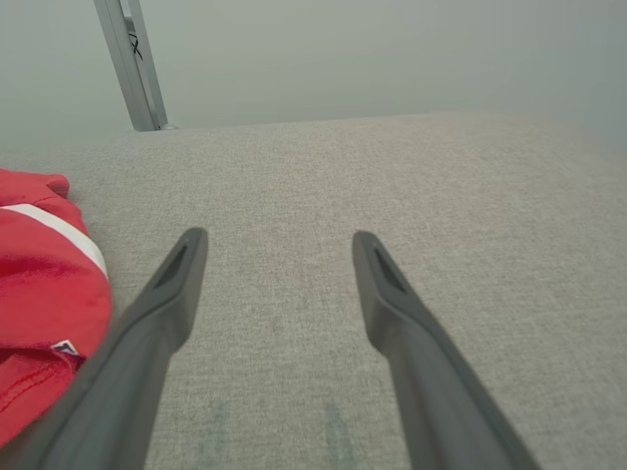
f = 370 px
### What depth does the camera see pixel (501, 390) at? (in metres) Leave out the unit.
0.165

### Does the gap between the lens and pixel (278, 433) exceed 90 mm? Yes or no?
Yes.

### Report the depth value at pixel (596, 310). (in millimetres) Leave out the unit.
199

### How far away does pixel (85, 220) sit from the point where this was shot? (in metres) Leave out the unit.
0.245

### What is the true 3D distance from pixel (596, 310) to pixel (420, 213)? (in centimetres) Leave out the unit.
10.7

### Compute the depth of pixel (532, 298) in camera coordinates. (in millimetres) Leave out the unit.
204

